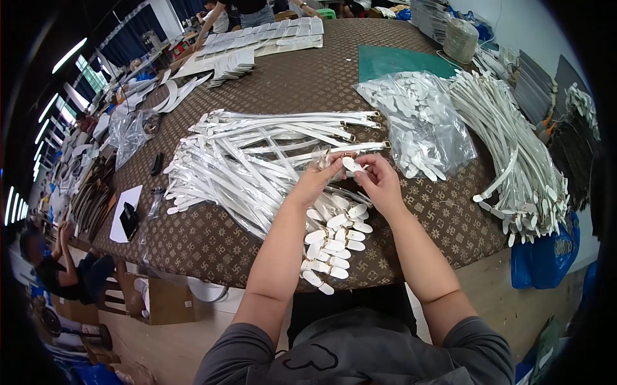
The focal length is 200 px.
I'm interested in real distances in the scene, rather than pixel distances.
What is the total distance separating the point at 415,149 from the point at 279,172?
36.0 cm

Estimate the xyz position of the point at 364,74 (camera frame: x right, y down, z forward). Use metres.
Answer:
(0.241, -0.477, 0.675)

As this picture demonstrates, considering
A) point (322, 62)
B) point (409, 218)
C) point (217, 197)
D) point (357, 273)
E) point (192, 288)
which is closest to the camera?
point (409, 218)

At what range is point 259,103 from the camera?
672 mm

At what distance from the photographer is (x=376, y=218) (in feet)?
1.354

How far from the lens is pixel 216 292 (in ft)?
3.451

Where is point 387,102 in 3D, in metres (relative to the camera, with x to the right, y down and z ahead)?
(0.268, -0.287, 0.552)

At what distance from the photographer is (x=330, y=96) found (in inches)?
24.68

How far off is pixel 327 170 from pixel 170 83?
1.166 metres

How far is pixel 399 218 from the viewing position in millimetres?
321

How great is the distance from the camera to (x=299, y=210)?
36.4 centimetres

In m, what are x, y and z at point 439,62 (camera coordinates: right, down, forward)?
(0.674, -0.648, 0.655)

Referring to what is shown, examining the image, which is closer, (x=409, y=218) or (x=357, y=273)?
(x=409, y=218)

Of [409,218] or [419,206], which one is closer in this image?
[409,218]

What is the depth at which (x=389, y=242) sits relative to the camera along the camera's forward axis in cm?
38.6

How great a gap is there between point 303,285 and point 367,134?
429 mm

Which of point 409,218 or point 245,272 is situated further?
point 245,272

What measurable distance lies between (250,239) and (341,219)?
21.7cm

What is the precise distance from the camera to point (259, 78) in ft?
2.520

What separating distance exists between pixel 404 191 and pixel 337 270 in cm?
24.5

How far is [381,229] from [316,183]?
17.8cm

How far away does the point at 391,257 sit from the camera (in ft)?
1.221

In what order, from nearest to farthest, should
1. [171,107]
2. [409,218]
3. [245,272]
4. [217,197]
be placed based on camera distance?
[409,218]
[245,272]
[217,197]
[171,107]
